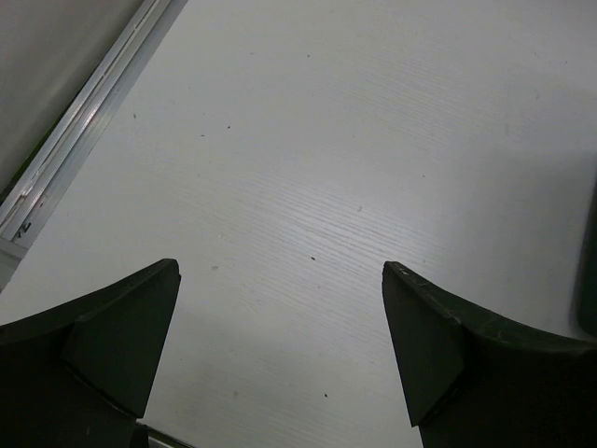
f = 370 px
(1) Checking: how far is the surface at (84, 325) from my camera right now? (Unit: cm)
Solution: 8.4
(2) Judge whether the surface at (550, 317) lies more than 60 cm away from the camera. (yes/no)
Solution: No
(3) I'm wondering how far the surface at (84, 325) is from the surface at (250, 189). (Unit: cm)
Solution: 26.6
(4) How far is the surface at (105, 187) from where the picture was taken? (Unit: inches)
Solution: 13.2
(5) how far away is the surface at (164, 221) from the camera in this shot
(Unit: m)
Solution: 0.329
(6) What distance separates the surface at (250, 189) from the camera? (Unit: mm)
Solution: 343
